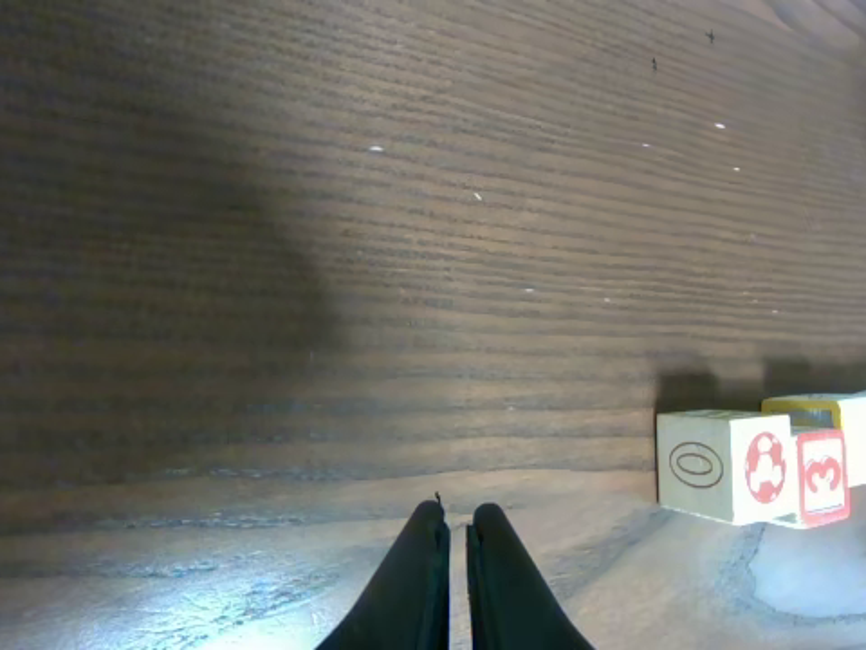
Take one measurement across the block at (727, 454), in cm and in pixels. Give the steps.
Physical size ≈ 3.2 cm
Edge pixels: (727, 412), (727, 520)
Apparent size = 520 - 412 = 108 px
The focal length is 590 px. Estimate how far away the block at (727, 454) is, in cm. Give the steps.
Distance = focal length * physical size / apparent size = 590 * 3.2 / 108 = 17.5 cm
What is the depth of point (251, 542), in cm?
12.9
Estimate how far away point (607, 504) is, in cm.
18.4
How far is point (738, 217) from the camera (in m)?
0.23
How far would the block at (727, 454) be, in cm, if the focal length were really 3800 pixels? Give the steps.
Distance = focal length * physical size / apparent size = 3800 * 3.2 / 108 = 112.6 cm
